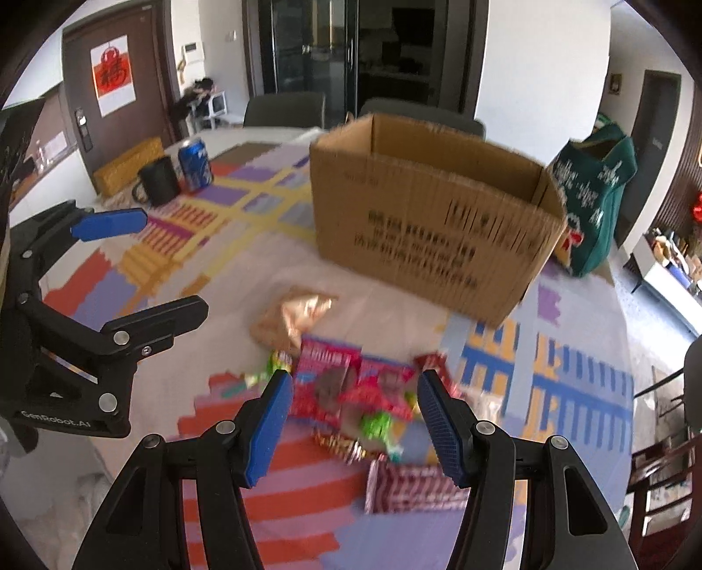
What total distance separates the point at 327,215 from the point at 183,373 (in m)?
0.22

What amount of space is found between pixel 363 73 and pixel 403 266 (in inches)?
140.07

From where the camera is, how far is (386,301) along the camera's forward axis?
0.949 ft

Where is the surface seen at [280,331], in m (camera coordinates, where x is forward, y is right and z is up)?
(0.234, -0.066, -0.026)

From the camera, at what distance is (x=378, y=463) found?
0.18 m

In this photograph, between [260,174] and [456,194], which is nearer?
[456,194]

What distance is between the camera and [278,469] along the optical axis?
18.2cm

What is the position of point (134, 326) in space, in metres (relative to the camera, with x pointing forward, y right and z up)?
(0.084, -0.090, -0.010)

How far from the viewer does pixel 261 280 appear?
307 mm

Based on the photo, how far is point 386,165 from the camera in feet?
0.63

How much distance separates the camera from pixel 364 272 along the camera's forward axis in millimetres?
305

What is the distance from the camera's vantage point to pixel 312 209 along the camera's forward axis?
15.78 inches

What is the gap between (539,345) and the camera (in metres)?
0.25

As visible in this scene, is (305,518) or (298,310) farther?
(298,310)

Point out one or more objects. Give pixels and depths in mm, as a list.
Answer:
- snack packets (351,395): 189 mm
- patterned tablecloth (131,272): 321 mm

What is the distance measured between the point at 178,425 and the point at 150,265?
0.26m

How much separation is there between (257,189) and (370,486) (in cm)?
48.8
